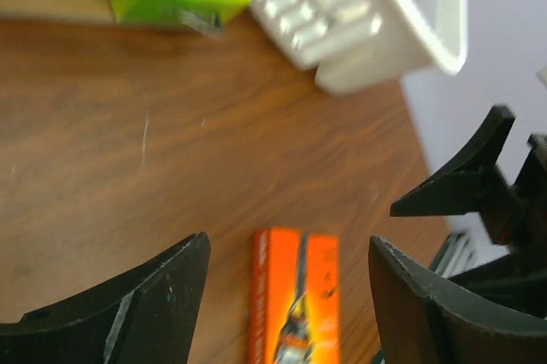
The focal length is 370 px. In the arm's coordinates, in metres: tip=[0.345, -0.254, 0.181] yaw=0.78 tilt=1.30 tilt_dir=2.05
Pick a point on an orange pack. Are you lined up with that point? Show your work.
Orange pack: at (294, 326)
Going straight down, the gripper lands at: (120, 271)
Gap right in the image ≈ 0.156 m
Gap up in the image ≈ -0.041 m
Image right, in the arm's axes = (cos(yaw), sin(yaw)) = (cos(0.78), sin(0.78)) = (0.711, 0.703)
Image up, in the arm's axes = (-sin(yaw), cos(yaw)) = (-0.703, 0.711)
Move = gap right × image right + gap up × image up = 0.156 × (0.711, 0.703) + (-0.041) × (-0.703, 0.711) = (0.140, 0.081) m
New position = tip + move = (0.345, -0.254) + (0.140, 0.081) = (0.485, -0.173) m
Distance to move = √(0.140² + 0.081²) = 0.162 m
Lined up (within 0.02 m)? 0.162 ≥ 0.02, so no
